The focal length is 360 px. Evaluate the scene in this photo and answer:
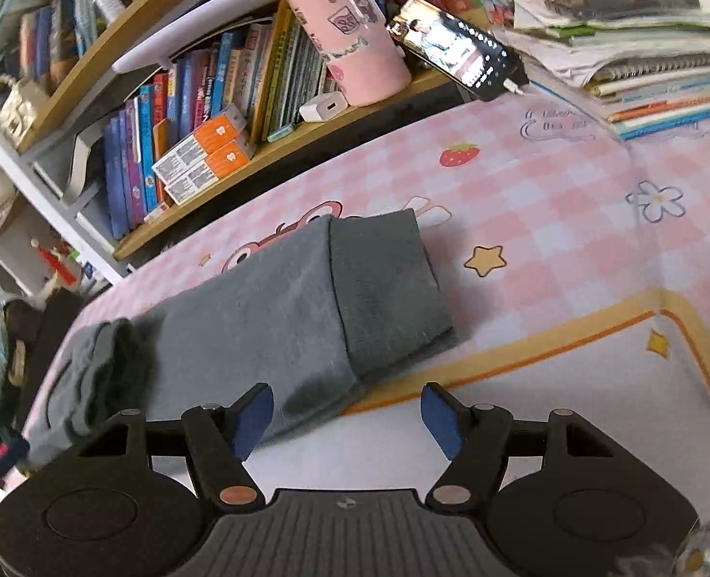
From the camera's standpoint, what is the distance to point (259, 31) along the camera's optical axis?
390 millimetres

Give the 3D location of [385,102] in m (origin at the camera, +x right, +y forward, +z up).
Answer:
(0.037, 0.386, 0.218)

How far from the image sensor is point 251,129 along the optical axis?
0.470 meters

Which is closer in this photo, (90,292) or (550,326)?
(550,326)

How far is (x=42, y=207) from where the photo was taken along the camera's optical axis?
439mm

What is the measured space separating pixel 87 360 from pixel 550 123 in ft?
1.511

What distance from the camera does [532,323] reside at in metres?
0.161

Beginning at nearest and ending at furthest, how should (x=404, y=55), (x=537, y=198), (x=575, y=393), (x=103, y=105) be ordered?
(x=575, y=393)
(x=537, y=198)
(x=404, y=55)
(x=103, y=105)

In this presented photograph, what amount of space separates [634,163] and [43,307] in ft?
3.212

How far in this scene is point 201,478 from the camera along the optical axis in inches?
2.31

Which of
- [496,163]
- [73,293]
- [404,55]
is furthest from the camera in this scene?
[73,293]

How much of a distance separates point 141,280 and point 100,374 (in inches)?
11.53

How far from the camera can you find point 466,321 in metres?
0.181

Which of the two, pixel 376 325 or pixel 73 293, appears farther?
pixel 73 293

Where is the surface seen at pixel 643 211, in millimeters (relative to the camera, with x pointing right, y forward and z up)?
(174, 164, 49)

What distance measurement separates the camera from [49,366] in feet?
1.730

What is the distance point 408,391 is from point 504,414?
8.6 centimetres

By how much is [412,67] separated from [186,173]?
1.115ft

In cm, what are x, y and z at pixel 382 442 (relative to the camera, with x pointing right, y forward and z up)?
(1.3, 15.8, -7.1)

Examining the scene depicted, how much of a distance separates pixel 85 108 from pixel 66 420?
0.553 meters

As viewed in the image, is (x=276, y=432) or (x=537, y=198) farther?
(x=537, y=198)

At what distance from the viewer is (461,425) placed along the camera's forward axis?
0.091m

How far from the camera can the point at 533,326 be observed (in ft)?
0.524
